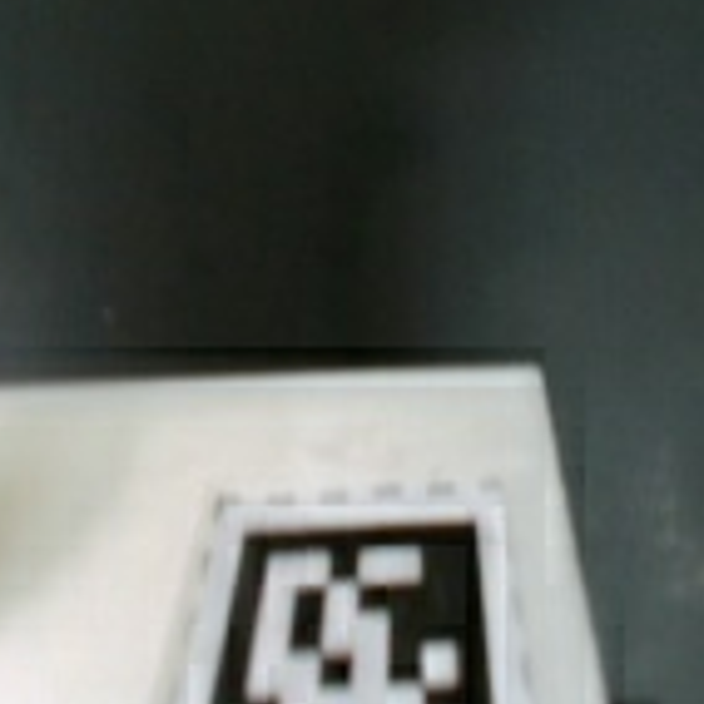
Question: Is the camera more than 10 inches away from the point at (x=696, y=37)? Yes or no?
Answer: no

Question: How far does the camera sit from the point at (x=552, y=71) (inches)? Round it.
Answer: 5

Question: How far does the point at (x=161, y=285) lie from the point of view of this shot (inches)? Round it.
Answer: 5

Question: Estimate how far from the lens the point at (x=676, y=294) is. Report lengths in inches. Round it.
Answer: 5

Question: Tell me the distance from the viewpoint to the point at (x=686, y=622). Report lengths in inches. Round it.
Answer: 6

